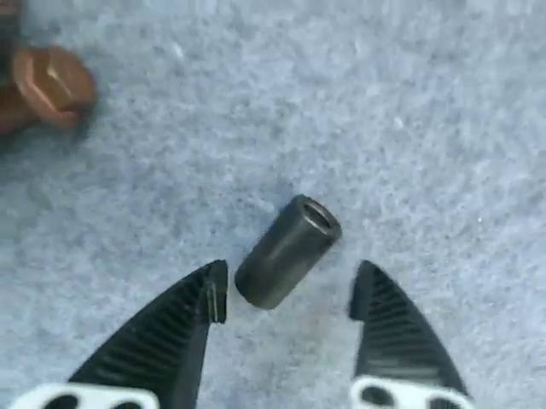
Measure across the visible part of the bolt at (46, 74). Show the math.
Real span: about 1.8 cm
Endpoints: (46, 48), (48, 123)
Apparent span = sqrt((48 - 46)^2 + (123 - 48)^2) = 75 px
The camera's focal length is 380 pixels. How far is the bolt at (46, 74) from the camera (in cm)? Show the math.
Distance from the camera = focal length * real span / apparent span = 380 * 1.8 / 75 = 9.1 cm
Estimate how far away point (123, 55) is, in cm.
10.1
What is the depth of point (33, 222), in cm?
12.7
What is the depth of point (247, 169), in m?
0.115
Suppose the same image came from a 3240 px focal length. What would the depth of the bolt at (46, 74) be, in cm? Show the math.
Distance from the camera = focal length * real span / apparent span = 3240 * 1.8 / 75 = 77.8 cm
